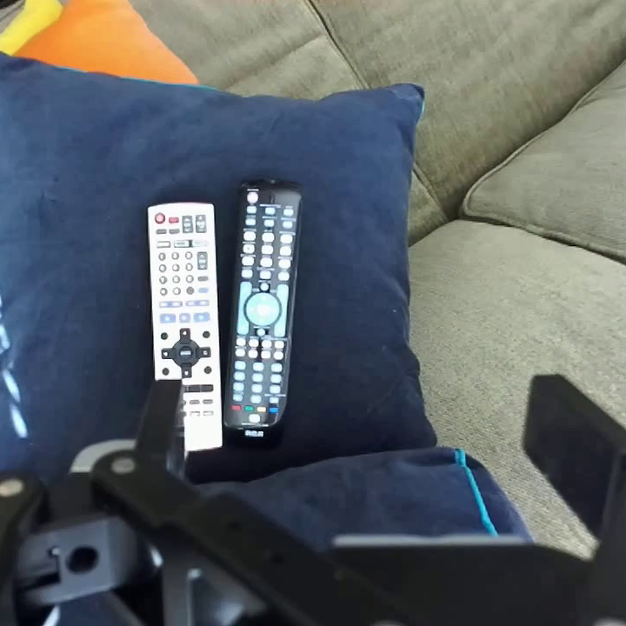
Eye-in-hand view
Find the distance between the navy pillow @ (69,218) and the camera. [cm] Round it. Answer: 50 centimeters.
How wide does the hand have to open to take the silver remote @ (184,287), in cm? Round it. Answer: 5 centimeters.
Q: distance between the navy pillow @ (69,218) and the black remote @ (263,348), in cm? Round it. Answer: 18 centimeters.
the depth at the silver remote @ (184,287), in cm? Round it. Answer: 48 centimeters.
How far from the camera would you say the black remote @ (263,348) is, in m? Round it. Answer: 0.48 meters.
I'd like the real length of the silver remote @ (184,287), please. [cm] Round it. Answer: 19 centimeters.
